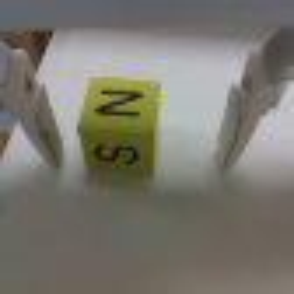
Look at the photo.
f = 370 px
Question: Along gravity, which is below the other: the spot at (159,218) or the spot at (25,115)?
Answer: It's the spot at (159,218).

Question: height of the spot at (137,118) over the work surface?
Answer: Its height is 3.3 cm.

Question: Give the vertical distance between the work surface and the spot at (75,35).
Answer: It's 0.0 cm up.

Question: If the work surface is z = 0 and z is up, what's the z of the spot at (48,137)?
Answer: Its height is 1.6 cm.

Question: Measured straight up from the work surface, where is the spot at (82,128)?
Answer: It's 3.2 cm up.

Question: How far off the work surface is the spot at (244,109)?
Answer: It's 3.6 cm up.

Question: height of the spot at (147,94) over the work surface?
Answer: Its height is 3.3 cm.

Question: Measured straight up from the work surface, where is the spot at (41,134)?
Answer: Its height is 2.0 cm.

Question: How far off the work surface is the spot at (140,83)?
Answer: Its height is 3.3 cm.

